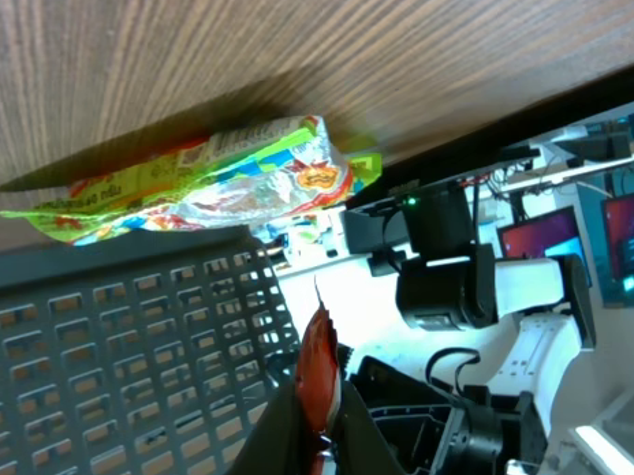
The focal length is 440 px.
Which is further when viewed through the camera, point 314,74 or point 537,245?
point 537,245

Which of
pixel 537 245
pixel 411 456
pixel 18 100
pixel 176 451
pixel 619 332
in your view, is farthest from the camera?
pixel 619 332

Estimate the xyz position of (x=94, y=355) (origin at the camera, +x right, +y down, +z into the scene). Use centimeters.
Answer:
(-18.8, 10.0, 37.4)

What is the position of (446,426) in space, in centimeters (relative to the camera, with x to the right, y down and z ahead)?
(8.3, 12.2, 28.3)

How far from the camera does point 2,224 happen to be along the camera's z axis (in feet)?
0.835

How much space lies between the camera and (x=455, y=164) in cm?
35.6

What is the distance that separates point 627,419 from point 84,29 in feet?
14.008

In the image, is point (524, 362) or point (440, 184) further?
point (524, 362)

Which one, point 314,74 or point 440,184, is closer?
point 314,74

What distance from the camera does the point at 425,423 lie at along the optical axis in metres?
0.289

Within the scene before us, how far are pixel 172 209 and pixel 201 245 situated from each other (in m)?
0.284

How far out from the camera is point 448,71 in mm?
176

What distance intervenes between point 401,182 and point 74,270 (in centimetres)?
30.0

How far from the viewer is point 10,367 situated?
0.339 meters

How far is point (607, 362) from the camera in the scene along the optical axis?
12.086 ft

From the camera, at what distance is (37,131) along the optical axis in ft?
0.446

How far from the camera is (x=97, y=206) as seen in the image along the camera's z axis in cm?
16.9

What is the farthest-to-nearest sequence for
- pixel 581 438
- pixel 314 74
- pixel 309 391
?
pixel 581 438
pixel 314 74
pixel 309 391

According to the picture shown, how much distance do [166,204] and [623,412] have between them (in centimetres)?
424.4

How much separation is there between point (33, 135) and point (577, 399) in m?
4.377

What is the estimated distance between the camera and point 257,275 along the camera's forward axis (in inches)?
18.24

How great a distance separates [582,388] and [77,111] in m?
4.403

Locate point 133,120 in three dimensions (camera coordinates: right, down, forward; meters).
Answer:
(-0.061, -0.039, 0.147)
